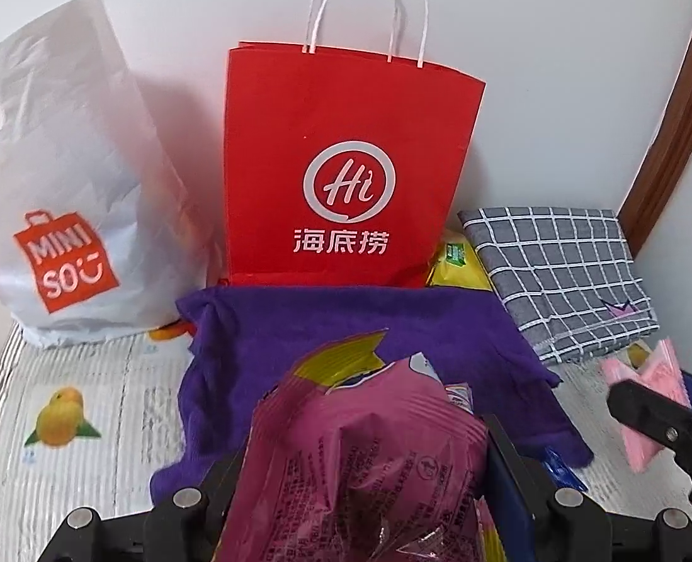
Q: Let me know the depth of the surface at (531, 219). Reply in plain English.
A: Close to 51.1 centimetres.
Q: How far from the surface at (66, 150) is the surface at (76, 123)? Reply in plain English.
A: roughly 2.1 centimetres
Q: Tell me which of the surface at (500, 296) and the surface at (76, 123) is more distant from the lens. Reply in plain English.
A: Farther: the surface at (500, 296)
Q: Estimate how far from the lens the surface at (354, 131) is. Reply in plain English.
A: Close to 31.8 centimetres.
